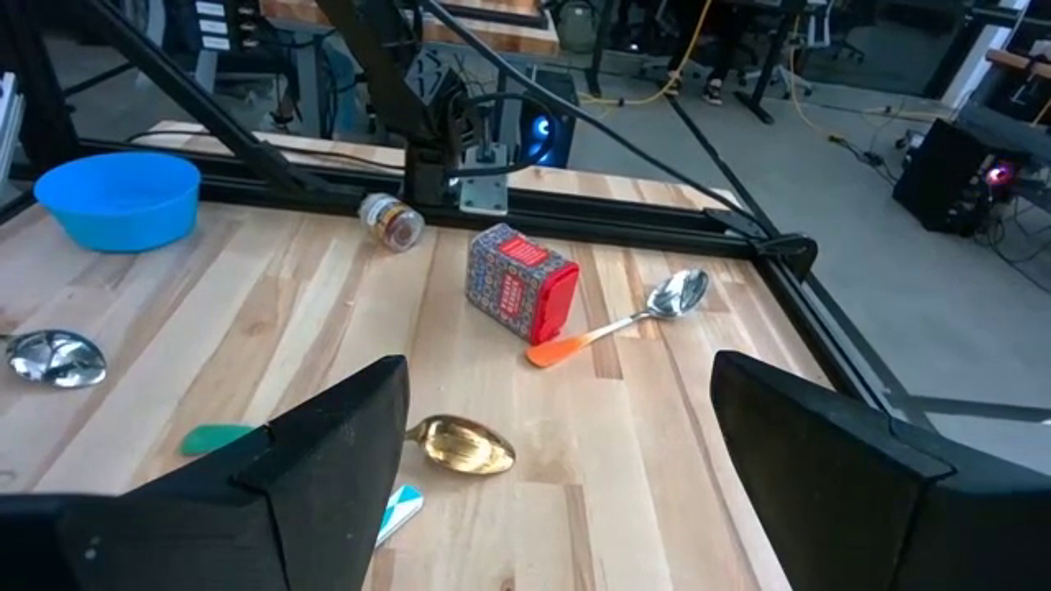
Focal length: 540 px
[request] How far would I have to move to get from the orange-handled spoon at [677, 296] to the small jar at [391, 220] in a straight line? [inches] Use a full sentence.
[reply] Taking depth into account, the orange-handled spoon at [677, 296] and the small jar at [391, 220] are 11 in apart.
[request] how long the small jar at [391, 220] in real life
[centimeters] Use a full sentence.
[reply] Physically, the small jar at [391, 220] is about 6 cm in length.
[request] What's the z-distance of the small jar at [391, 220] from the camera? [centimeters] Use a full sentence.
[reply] The distance from the camera to the small jar at [391, 220] is 50 cm.
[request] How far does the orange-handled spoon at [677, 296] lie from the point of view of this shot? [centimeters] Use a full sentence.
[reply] The camera is separated from the orange-handled spoon at [677, 296] by 48 cm.
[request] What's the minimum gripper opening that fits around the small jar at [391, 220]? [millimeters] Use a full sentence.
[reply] The physical width of the small jar at [391, 220] comes out to 40 mm.
